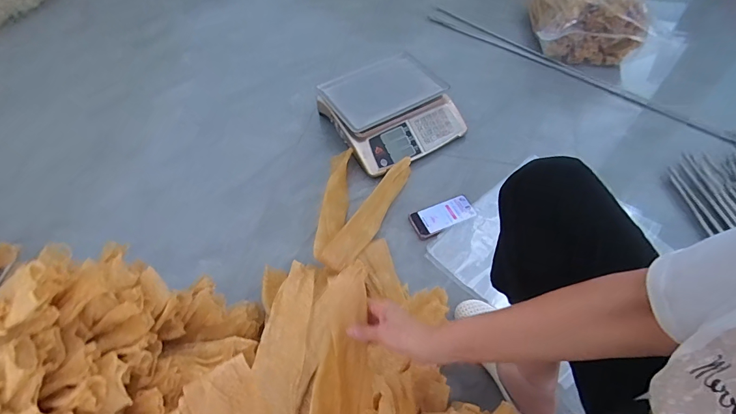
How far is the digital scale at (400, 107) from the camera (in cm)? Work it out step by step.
Opposite edges: (339, 135), (446, 84)
Physical span across the view ~ 35.0 cm
Apparent span = sqrt((446 - 339)**2 + (135 - 84)**2) = 119 px
Focal length ~ 370 px
Distance from the camera = focal length * physical span / apparent span = 370 * 35.0 / 119 = 108.8 cm
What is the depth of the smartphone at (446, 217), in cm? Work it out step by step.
Opposite edges: (414, 228), (471, 204)
Physical span across the view ~ 15.6 cm
Apparent span = sqrt((471 - 414)**2 + (228 - 204)**2) = 62 px
Distance from the camera = focal length * physical span / apparent span = 370 * 15.6 / 62 = 93.1 cm
